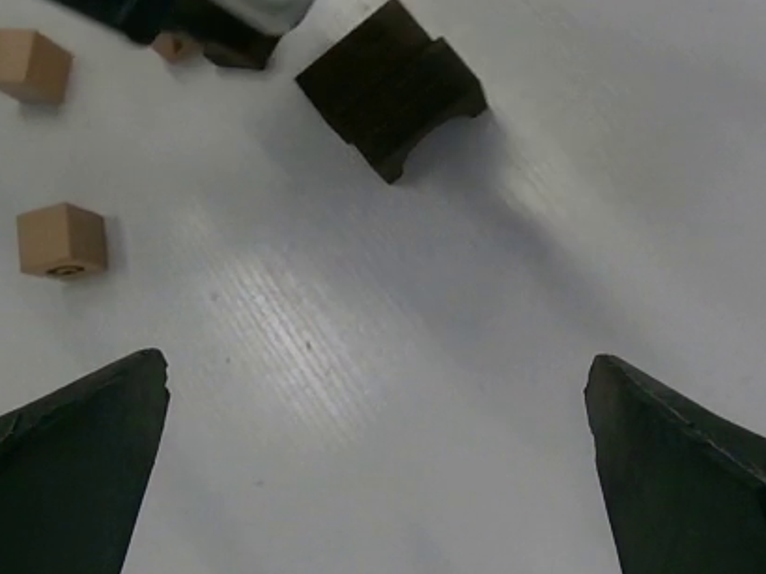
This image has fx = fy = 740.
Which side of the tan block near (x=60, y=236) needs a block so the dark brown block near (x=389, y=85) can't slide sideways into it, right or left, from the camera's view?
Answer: right
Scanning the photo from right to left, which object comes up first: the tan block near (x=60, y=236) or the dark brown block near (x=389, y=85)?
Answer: the dark brown block
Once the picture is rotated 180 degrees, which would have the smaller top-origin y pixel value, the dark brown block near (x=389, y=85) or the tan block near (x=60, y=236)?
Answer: the tan block
